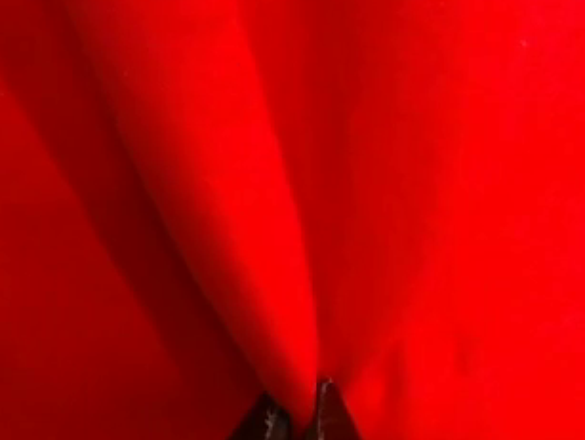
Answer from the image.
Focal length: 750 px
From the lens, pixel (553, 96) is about 5.8 inches away.
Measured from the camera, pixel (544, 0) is 5.4 inches away.
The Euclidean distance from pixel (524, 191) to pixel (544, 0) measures 1.4 inches.
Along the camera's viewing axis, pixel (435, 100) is 5.3 inches out.
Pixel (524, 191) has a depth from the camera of 5.9 inches.
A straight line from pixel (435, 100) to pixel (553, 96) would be 1.1 inches long.
